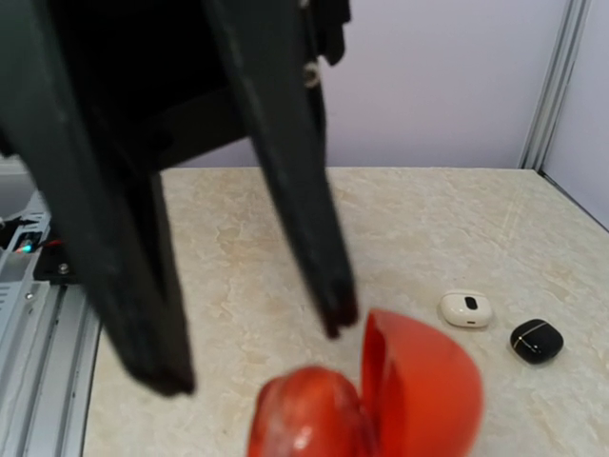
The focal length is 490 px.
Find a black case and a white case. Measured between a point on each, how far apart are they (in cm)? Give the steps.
Black case: pixel (537, 341), depth ≈ 43.6 cm
White case: pixel (464, 308), depth ≈ 46.8 cm
Difference across the image ≈ 7.1 cm
Depth difference = 46.8 - 43.6 = 3.2 cm
Distance = √(difference across the image² + depth difference²) = √(7.1² + 3.2²) = 7.8 cm
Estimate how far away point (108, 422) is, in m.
0.347
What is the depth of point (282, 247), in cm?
57.0
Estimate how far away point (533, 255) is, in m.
0.603
